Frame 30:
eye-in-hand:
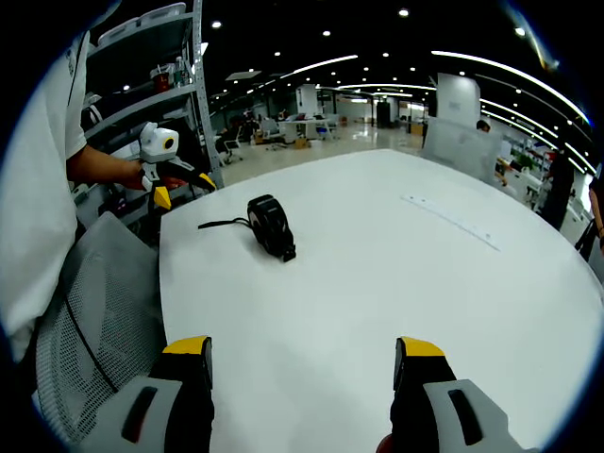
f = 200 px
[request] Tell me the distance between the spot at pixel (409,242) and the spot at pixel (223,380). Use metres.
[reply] It comes to 0.343 m.
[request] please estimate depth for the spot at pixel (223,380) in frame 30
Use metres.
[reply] 0.162 m from the camera.
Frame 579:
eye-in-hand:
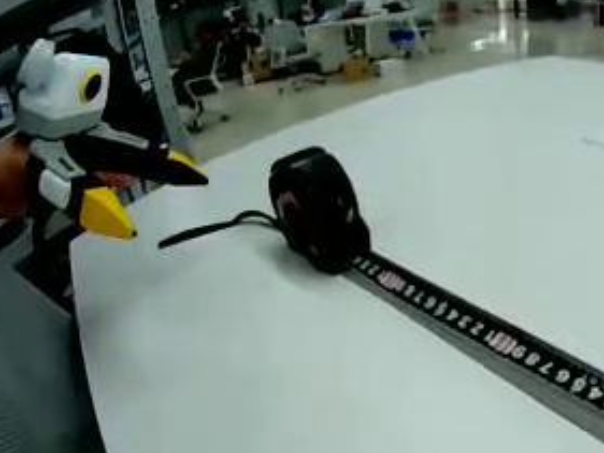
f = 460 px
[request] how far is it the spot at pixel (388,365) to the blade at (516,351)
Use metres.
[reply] Straight line: 0.073 m.
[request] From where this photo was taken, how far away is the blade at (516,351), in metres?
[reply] Its depth is about 0.217 m.
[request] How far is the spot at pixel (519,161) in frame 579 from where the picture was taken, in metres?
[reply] About 0.424 m from the camera.
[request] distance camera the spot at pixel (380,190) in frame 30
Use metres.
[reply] 0.484 m or so.
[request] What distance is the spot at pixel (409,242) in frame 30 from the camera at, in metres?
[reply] I'd estimate 0.317 m.
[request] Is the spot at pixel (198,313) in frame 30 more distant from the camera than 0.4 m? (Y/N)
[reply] N
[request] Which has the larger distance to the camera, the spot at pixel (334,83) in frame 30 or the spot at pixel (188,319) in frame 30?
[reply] The spot at pixel (334,83) in frame 30 is deeper.
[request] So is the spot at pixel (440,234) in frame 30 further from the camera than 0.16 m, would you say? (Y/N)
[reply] Y
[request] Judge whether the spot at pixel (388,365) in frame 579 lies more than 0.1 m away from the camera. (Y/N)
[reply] Y
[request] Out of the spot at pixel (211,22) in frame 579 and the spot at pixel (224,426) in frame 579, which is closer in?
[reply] The spot at pixel (224,426) in frame 579 is in front.
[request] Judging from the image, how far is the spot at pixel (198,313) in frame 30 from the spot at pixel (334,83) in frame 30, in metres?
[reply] Around 6.576 m, point to point.
